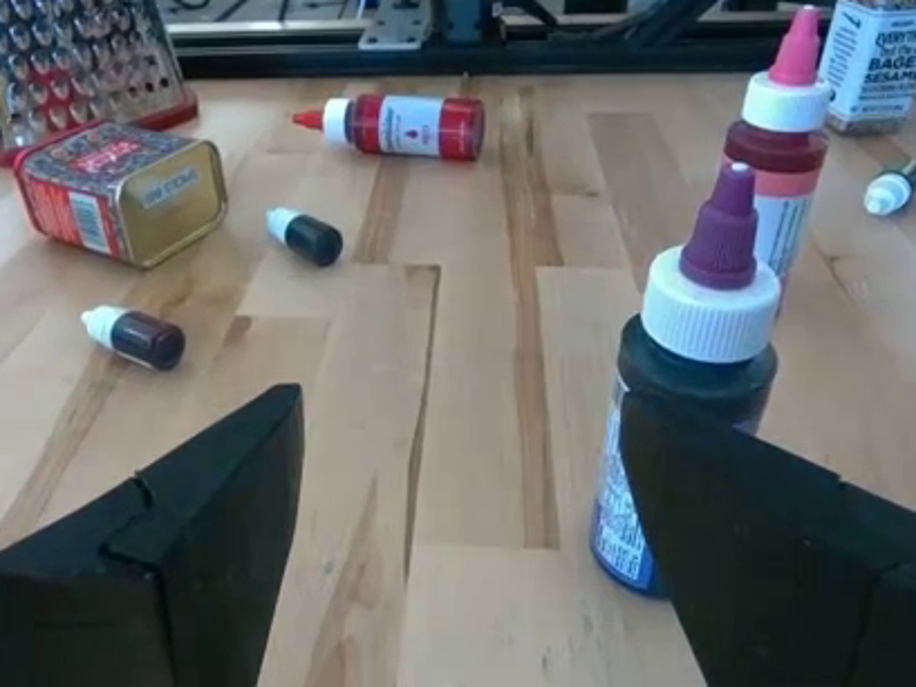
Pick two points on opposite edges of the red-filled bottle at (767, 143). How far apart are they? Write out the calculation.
True size ≈ 3.3 cm
Edges: (729, 134), (822, 158)
Size in pixels = √((822 − 729)² + (158 − 134)²) = 96 px
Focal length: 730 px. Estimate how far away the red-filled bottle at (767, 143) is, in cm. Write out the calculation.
Depth = focal length × true size ÷ size in pixels = 730 × 3.3 ÷ 96 = 25.1 cm
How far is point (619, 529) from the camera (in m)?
0.19
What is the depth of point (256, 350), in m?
0.30
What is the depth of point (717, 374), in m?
0.15
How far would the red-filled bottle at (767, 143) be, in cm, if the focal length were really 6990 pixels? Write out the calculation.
Depth = focal length × true size ÷ size in pixels = 6990 × 3.3 ÷ 96 = 240.3 cm
